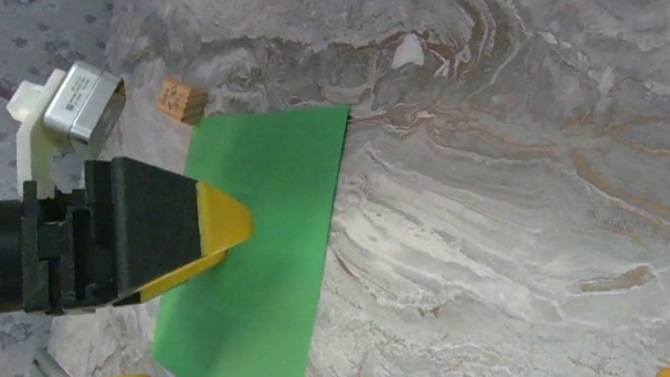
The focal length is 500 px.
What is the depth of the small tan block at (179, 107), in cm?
40.5
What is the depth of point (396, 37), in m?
0.26
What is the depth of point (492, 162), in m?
0.21
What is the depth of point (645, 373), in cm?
15.7
